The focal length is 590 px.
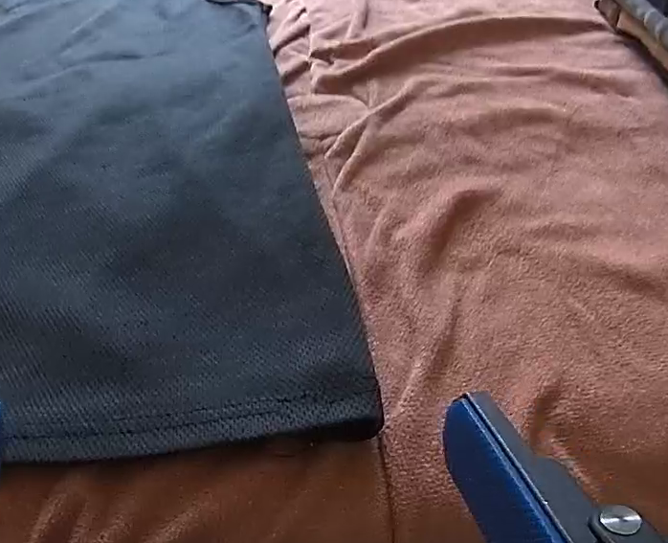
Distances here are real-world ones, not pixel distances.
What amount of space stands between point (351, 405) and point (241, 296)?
82mm

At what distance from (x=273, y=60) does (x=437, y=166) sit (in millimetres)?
169

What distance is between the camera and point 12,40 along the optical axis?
499mm

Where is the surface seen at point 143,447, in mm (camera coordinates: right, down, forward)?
(-71, 69, 215)

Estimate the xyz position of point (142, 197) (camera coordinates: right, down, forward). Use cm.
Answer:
(-11.0, -4.2, 33.0)

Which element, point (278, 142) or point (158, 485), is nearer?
point (158, 485)

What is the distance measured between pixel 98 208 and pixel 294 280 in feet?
0.421

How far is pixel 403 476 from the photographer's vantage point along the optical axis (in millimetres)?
231

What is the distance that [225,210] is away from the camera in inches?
12.67

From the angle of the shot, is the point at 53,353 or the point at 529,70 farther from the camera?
the point at 529,70

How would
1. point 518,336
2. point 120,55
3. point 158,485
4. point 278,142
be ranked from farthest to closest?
point 120,55 → point 278,142 → point 518,336 → point 158,485

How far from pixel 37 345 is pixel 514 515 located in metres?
0.235

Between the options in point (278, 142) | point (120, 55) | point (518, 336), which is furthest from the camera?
point (120, 55)

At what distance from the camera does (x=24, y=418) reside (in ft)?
0.736

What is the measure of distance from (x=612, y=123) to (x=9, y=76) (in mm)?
496

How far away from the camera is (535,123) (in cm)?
39.1

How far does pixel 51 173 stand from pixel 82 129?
5.0 cm

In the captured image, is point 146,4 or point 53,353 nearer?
point 53,353

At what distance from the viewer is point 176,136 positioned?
0.370m

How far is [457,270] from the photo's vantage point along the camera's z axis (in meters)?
0.303

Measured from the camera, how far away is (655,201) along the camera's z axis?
342 millimetres

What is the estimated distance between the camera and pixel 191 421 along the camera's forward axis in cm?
22.7

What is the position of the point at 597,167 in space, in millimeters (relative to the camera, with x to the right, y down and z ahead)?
(176, -65, 363)
